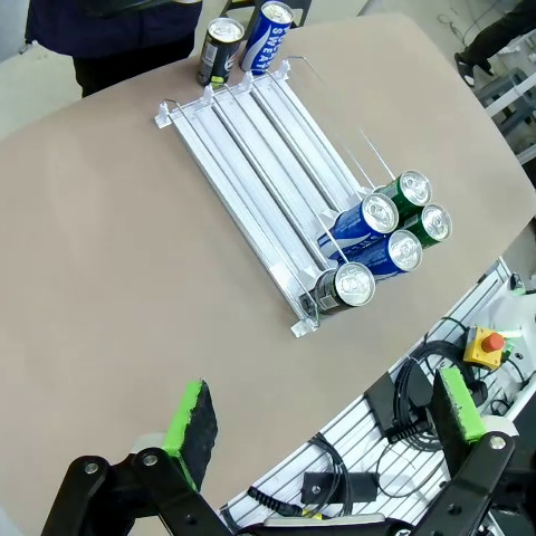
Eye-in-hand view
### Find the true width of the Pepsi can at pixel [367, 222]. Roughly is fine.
About 5 cm.

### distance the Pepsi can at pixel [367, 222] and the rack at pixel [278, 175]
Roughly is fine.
About 19 cm.

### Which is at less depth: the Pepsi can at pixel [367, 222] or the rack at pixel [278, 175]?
The Pepsi can.

